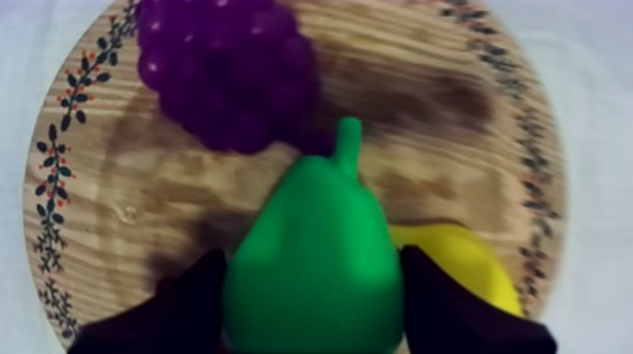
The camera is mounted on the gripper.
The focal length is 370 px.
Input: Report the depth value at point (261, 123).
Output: About 13.3 centimeters.
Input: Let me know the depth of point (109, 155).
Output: About 15.5 centimeters.
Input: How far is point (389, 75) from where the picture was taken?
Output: About 17.4 centimeters.
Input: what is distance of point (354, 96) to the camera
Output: About 17.3 centimeters.
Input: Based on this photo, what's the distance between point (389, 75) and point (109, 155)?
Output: About 14.3 centimeters.
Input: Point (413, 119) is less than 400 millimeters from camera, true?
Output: Yes.
